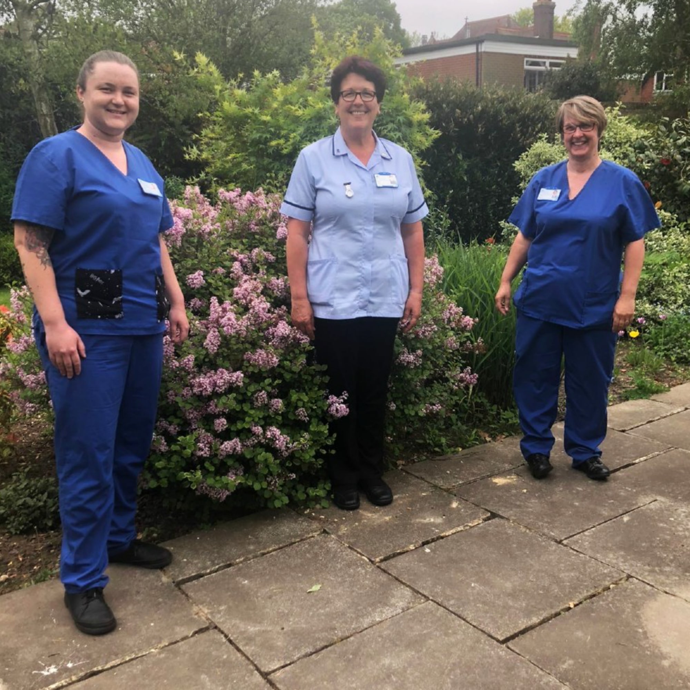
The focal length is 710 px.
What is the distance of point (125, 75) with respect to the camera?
229cm

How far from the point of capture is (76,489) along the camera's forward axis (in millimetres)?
2350

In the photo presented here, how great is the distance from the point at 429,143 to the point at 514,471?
4.58 meters

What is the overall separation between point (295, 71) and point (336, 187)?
16242 mm

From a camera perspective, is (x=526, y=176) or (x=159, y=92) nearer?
(x=526, y=176)

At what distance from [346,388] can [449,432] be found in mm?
1212

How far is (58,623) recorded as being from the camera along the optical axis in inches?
94.3

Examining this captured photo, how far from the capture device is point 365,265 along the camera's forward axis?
308 centimetres

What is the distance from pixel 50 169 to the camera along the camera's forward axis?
214 centimetres

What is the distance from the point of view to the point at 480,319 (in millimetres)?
4609

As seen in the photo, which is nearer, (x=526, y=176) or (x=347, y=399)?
(x=347, y=399)

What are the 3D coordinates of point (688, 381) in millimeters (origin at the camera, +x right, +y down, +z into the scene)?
(2663, 285, 5473)

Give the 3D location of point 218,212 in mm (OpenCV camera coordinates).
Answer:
(-706, -738, 3932)

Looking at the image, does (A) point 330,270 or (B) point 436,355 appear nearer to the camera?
(A) point 330,270

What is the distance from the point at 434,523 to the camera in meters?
3.12

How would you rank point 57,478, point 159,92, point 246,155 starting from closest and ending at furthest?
point 57,478 → point 246,155 → point 159,92

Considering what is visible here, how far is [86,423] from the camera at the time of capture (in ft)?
7.57

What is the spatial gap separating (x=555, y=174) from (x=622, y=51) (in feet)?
78.1

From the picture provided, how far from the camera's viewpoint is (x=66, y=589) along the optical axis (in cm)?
241

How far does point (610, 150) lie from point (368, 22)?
141 ft

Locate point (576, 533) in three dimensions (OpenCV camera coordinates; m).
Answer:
(0.99, 0.81, 3.03)

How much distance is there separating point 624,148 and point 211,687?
795 centimetres

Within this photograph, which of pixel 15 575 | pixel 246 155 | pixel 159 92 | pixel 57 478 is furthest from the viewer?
pixel 159 92
